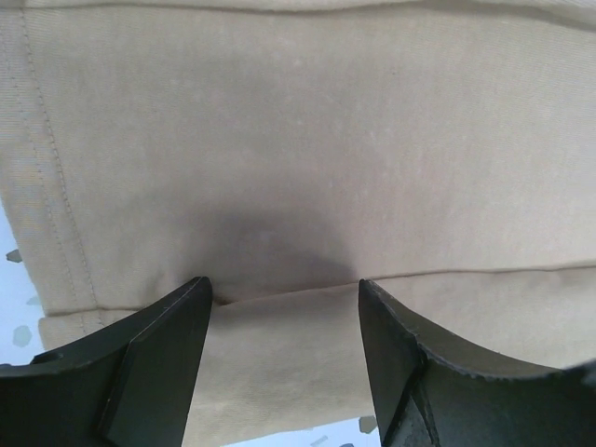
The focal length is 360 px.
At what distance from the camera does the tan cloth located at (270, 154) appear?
5.3 inches
